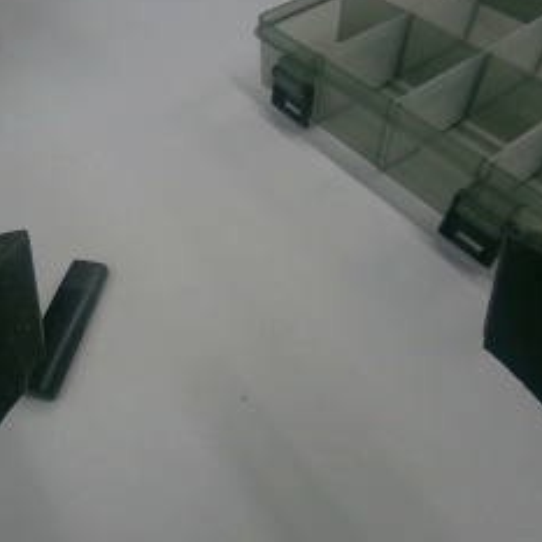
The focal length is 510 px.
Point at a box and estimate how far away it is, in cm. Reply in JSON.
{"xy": [503, 112], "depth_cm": 24.9}
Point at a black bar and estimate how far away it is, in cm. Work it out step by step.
Location: (70, 324)
Edges: (33, 397), (90, 262)
Size in pixels = √((90 - 33)² + (397 - 262)²) = 147 px
True size ≈ 6.1 cm
Distance = focal length · true size / size in pixels = 510 · 6.1 / 147 = 21.2 cm
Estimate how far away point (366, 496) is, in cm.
16.5
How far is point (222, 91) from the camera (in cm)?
29.8
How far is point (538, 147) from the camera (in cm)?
22.1
